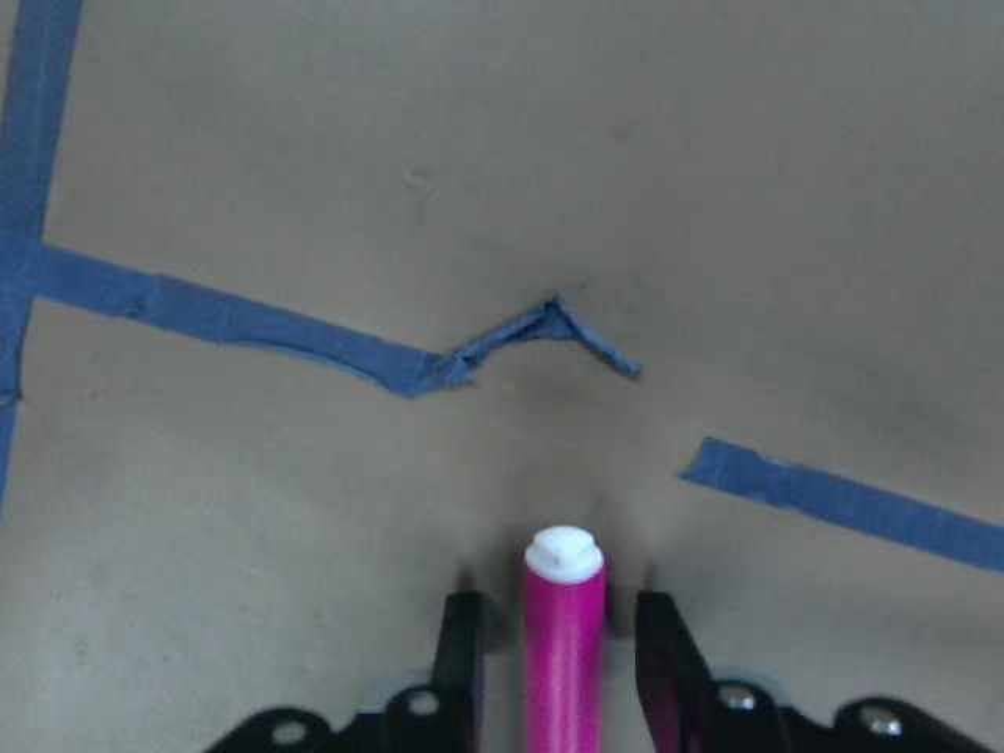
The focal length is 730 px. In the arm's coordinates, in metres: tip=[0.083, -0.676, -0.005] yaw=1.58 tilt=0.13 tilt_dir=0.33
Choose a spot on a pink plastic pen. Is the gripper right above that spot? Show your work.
Pink plastic pen: pixel (562, 571)
Where the gripper would land: (560, 644)
Error right in the image ~ -0.002 m
Error up in the image ~ 0.026 m
Image right, in the arm's axes = (cos(yaw), sin(yaw)) = (cos(1.58), sin(1.58)) = (-0.009, 1.000)
Image up, in the arm's axes = (-sin(yaw), cos(yaw)) = (-1.000, -0.009)
Move = error right * image right + error up * image up = -0.002 * (-0.009, 1.000) + 0.026 * (-1.000, -0.009) = (-0.026, -0.002) m
Goal = tip + move = (0.083, -0.676) + (-0.026, -0.002) = (0.057, -0.678) m
Length of the move = sqrt((-0.026)**2 + (-0.002)**2) = 0.026 m
Lined up (within 0.02 m)? 0.026 >= 0.02, so no
